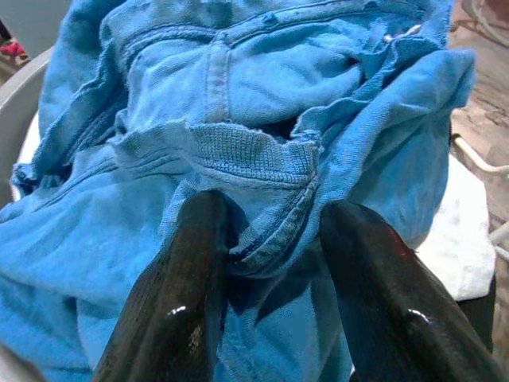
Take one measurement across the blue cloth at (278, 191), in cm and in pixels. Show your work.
Physical size ≈ 23.3 cm
Edges: (22, 191), (442, 191)
Size in the image = 442 - 22 = 420 px
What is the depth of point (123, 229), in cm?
12.1
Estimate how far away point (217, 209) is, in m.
0.087
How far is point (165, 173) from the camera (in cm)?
11.4
